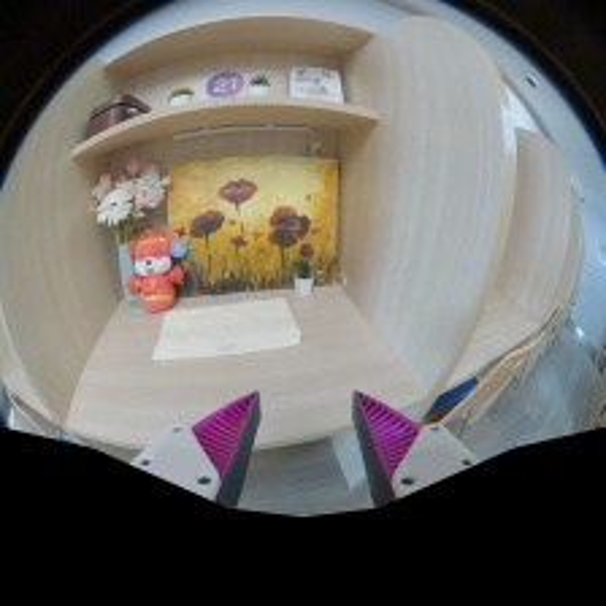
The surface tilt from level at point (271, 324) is 7°.
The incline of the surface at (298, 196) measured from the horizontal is 80°.
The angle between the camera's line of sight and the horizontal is 32°.
